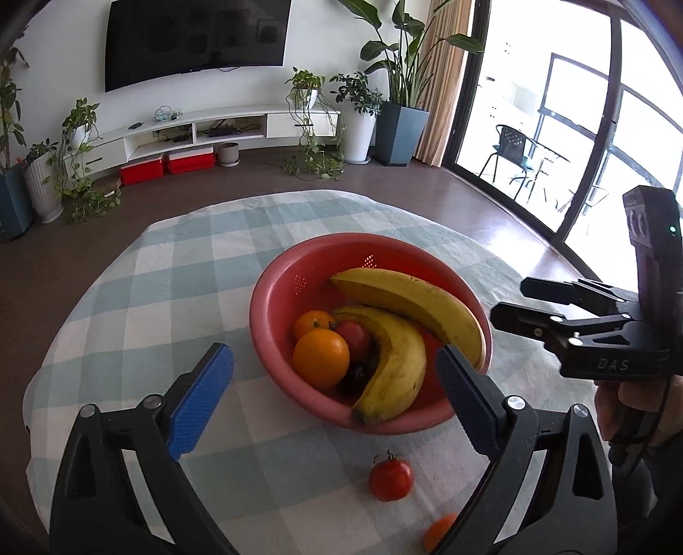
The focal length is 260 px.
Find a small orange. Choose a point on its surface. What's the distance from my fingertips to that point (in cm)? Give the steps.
Where the fingertips would meet: at (332, 342), depth ≈ 13.1 cm
Small orange: at (314, 319), depth ≈ 21.4 cm
Ahead = object depth - fingertip depth = 21.4 - 13.1 = 8.3 cm
Right of the fingertips ≈ -1.5 cm
Down from the fingertips ≈ 0.3 cm
Total distance = √(ahead² + right² + down²) = √(8.3² + (-1.5)² + 0.3²) = 8.4 cm
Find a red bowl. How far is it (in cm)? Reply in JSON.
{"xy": [295, 286], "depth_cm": 23.6}
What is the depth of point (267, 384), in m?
0.20
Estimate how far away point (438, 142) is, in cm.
213.6
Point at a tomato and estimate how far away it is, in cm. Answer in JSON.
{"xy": [359, 342], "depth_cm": 19.3}
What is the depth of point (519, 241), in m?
1.53
